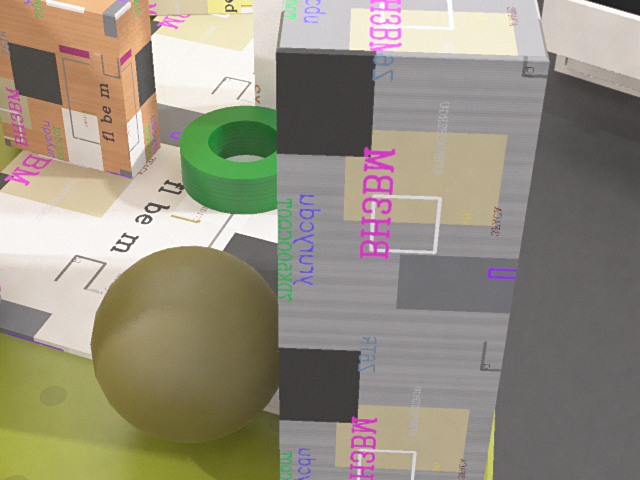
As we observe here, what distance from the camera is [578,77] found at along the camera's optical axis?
2029 millimetres

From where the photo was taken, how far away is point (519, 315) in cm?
156.8

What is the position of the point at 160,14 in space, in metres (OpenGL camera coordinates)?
(-0.087, 0.122, -0.648)

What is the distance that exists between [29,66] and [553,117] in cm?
151.0

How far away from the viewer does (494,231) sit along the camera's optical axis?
0.923ft

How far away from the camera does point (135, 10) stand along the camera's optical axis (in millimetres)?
495

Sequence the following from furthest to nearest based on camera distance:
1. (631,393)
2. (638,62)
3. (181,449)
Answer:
(638,62)
(631,393)
(181,449)

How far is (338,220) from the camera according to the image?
281 mm

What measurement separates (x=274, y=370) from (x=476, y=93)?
16.0 centimetres

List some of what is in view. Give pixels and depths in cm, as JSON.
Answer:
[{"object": "ball", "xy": [187, 344], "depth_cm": 37.2}]

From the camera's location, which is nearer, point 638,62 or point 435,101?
point 435,101

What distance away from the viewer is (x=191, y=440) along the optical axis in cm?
39.3

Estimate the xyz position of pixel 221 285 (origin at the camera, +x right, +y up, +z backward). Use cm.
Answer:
(-3.2, -1.5, -38.2)

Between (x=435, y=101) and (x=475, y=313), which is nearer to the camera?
(x=435, y=101)

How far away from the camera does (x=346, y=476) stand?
1.116 ft

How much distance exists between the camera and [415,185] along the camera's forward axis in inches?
10.78

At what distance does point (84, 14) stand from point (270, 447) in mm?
195

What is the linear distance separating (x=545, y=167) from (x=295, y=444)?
1.543 metres
